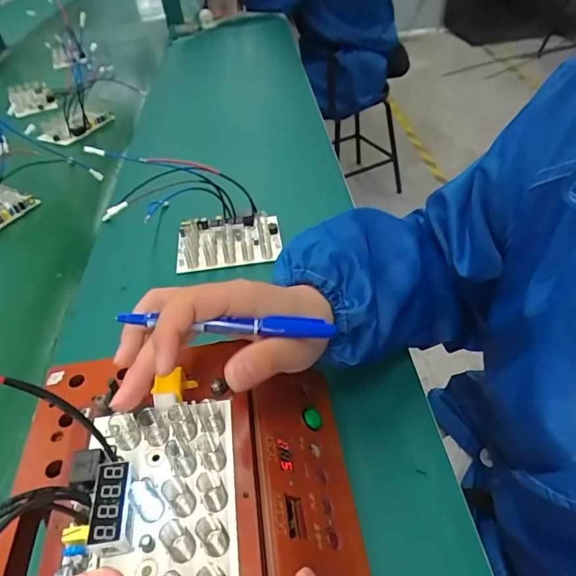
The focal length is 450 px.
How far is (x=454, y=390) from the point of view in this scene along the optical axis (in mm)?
617

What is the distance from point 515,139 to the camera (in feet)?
1.082

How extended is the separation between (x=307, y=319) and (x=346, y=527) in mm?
141

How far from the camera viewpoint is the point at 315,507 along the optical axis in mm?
284

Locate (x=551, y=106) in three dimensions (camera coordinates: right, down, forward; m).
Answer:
(0.176, -0.122, 0.299)

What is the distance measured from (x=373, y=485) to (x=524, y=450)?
109mm

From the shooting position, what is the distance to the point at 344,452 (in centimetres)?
34.2

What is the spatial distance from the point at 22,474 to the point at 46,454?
0.061ft

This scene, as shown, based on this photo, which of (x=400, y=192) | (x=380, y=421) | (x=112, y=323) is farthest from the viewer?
(x=400, y=192)

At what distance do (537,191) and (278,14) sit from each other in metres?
1.440

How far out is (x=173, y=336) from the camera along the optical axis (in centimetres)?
25.1

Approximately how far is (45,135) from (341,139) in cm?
177.1

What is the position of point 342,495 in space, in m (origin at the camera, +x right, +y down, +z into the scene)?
(0.038, 0.146, 0.314)

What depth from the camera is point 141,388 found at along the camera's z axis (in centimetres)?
26.2

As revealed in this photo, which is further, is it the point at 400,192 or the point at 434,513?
the point at 400,192

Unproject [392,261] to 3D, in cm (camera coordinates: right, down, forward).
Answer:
(9.0, -2.3, 38.2)

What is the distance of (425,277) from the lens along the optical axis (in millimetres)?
385

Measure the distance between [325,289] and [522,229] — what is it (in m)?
0.151

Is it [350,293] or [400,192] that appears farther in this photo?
[400,192]

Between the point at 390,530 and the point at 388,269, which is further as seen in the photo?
the point at 388,269

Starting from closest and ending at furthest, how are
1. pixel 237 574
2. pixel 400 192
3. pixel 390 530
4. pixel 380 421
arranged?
pixel 237 574 < pixel 390 530 < pixel 380 421 < pixel 400 192

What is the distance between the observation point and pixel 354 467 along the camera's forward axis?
0.339 m

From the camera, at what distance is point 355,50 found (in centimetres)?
170.5
